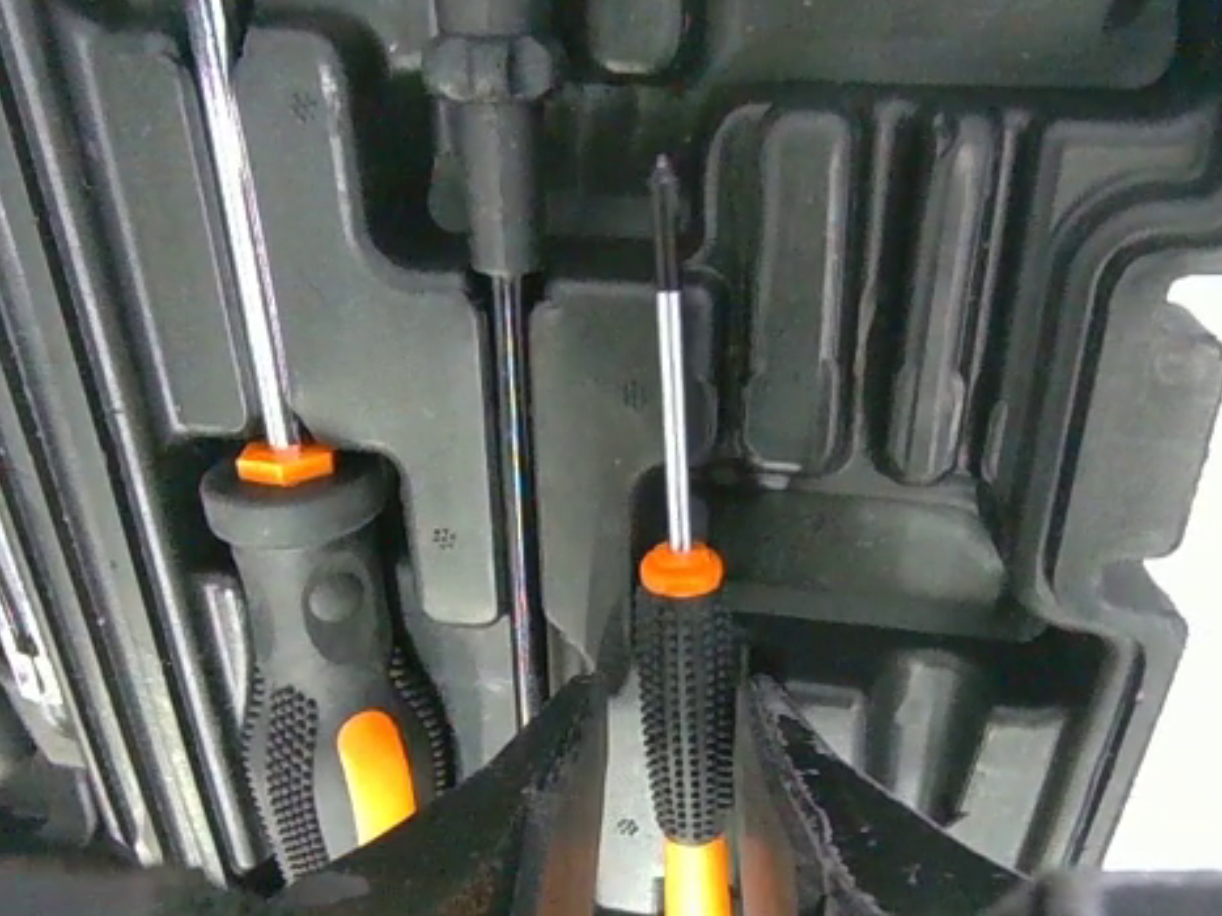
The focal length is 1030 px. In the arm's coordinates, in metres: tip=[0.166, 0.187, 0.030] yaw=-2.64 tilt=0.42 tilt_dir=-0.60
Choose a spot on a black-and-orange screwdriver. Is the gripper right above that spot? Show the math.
Black-and-orange screwdriver: pixel (684, 626)
Where the gripper would land: (669, 699)
Error right in the picture ≈ 0.005 m
Error up in the picture ≈ 0.019 m
Picture right, in the arm's axes = (cos(yaw), sin(yaw)) = (cos(-2.64), sin(-2.64)) = (-0.877, -0.481)
Picture up, in the arm's axes = (-sin(yaw), cos(yaw)) = (0.481, -0.877)
Move = error right × picture right + error up × picture up = 0.005 × (-0.877, -0.481) + 0.019 × (0.481, -0.877) = (0.005, -0.019) m
Target = tip + move = (0.166, 0.187) + (0.005, -0.019) = (0.171, 0.168) m
Length of the move = √(0.005² + (-0.019)²) = 0.01965 m
Lined up (within 0.02 m)? 0.01965 < 0.02, so yes
